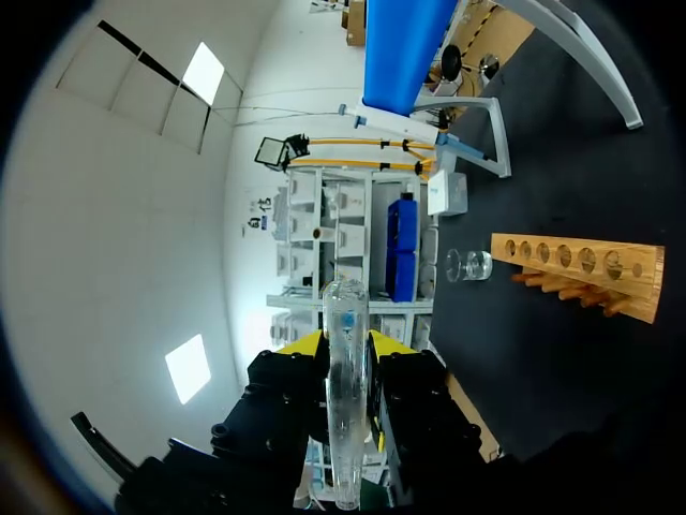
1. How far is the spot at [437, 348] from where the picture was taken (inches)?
24.8 in
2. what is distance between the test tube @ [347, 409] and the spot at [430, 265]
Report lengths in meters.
2.126 m
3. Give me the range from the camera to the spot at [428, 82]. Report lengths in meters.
1.301 m
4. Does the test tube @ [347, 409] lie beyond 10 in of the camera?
no
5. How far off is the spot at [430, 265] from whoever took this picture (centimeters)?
208.4 cm
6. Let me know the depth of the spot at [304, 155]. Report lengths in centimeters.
205.1 cm
